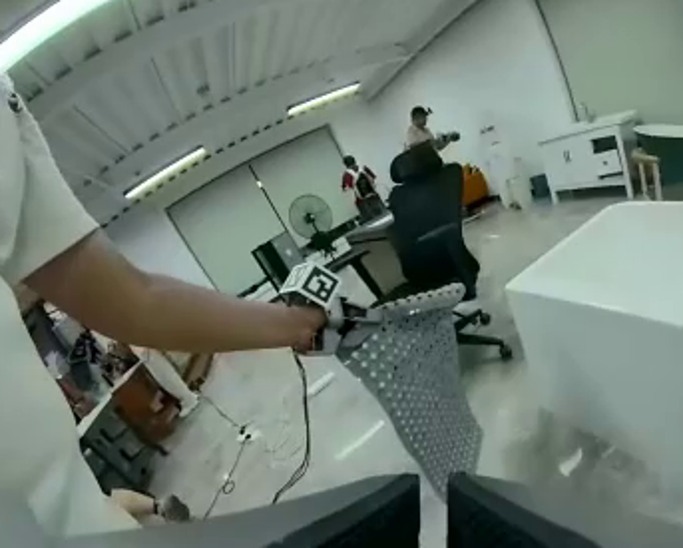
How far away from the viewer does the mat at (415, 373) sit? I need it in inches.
about 25 inches
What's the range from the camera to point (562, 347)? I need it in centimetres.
about 67 centimetres
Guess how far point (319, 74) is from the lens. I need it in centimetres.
about 436 centimetres
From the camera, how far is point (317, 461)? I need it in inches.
about 55 inches
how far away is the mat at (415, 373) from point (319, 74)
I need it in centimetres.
about 492 centimetres
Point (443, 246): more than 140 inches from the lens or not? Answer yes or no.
no
